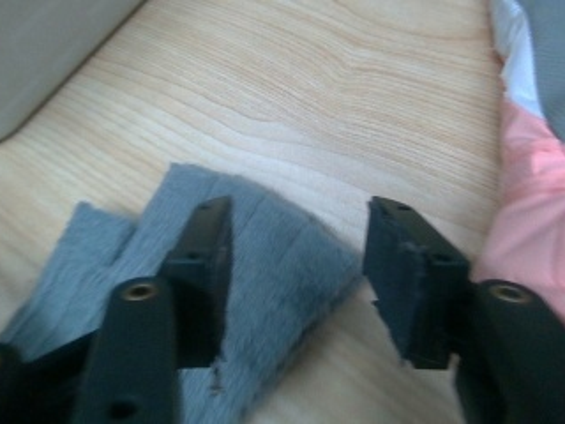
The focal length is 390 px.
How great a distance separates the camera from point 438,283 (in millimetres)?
74

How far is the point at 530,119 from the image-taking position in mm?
140

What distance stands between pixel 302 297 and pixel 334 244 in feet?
0.078

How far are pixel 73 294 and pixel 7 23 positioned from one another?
14.5 centimetres

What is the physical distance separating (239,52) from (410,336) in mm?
188

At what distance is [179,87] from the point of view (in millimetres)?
213

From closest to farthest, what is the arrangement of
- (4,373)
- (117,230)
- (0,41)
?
(4,373)
(117,230)
(0,41)

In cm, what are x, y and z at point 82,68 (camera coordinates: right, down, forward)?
(-12.7, -9.1, 23.5)

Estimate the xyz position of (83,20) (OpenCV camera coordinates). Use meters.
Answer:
(-0.118, -0.114, 0.221)

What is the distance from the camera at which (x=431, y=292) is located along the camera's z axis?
0.246 feet

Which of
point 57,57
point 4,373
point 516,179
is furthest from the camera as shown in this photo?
point 57,57

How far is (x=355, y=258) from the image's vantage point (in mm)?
146

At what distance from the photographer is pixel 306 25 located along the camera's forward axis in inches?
8.60

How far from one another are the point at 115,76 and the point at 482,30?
20.4cm

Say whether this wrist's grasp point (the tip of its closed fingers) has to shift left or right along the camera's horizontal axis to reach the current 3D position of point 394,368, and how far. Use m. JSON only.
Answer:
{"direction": "right", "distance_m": 0.036}

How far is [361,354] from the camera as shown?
0.140 m

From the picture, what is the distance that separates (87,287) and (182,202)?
0.052m

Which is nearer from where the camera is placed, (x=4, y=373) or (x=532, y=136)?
(x=4, y=373)

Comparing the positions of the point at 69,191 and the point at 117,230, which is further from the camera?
the point at 69,191

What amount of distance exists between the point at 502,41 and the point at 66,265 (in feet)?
0.693

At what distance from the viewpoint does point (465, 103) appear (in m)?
0.180

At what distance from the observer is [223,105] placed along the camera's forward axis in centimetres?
20.2

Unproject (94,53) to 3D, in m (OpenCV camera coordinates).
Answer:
(-0.121, -0.102, 0.239)

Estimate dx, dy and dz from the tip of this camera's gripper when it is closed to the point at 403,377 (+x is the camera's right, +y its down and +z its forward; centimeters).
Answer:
(3.9, 5.1, 2.2)

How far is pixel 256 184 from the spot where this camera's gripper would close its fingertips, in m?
0.068

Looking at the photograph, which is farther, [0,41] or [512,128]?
[0,41]

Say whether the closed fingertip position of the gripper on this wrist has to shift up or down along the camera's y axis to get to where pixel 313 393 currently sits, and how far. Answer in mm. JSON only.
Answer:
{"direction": "down", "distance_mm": 58}
